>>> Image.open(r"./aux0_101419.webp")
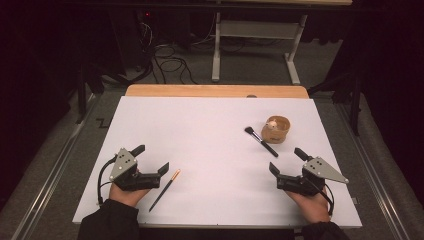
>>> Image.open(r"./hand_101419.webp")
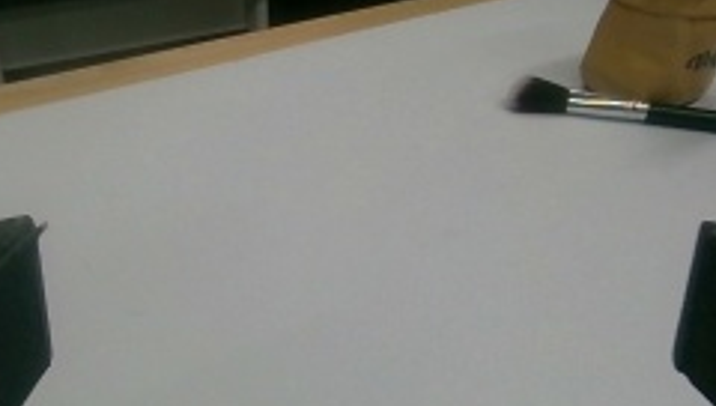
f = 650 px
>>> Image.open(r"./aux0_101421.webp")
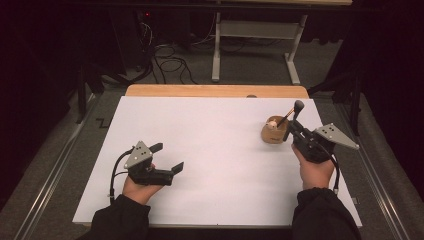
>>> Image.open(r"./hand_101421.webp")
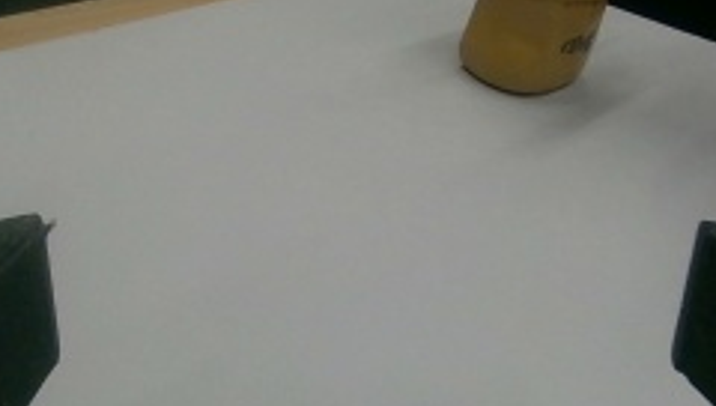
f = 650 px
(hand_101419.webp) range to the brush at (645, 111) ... 40.4cm.
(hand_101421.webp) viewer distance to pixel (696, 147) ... 38.6cm.
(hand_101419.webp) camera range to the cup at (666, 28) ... 39.4cm.
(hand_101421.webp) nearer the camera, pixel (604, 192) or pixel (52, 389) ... Pixel (52, 389).
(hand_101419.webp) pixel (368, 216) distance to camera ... 31.0cm.
